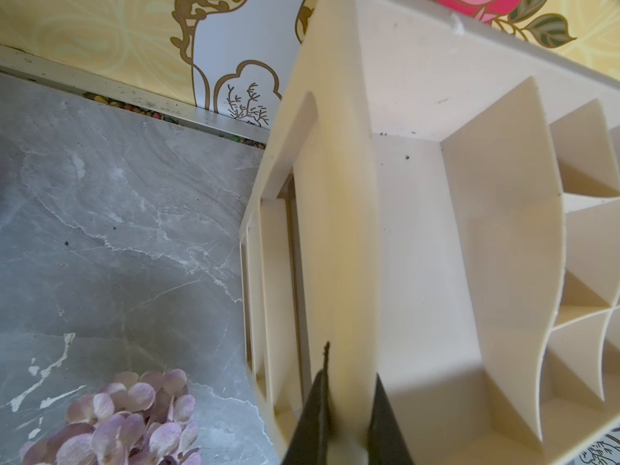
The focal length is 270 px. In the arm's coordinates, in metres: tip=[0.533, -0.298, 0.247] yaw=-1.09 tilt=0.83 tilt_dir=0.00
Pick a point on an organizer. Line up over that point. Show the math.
Organizer: at (463, 236)
Going straight down, the gripper lands at: (278, 350)
Gap right in the image ≈ 0.108 m
Gap up in the image ≈ 0.068 m
Image right, in the arm's axes = (cos(yaw), sin(yaw)) = (cos(-1.09), sin(-1.09)) = (0.462, -0.887)
Image up, in the arm's axes = (-sin(yaw), cos(yaw)) = (0.887, 0.462)
Move = gap right * image right + gap up * image up = 0.108 * (0.462, -0.887) + 0.068 * (0.887, 0.462) = (0.110, -0.064) m
Goal = tip + move = (0.533, -0.298) + (0.110, -0.064) = (0.643, -0.362) m
Distance to move = sqrt(0.110^2 + (-0.064)^2) = 0.127 m
Lined up to begin with (within 0.02 m)? 0.127 >= 0.02, so no
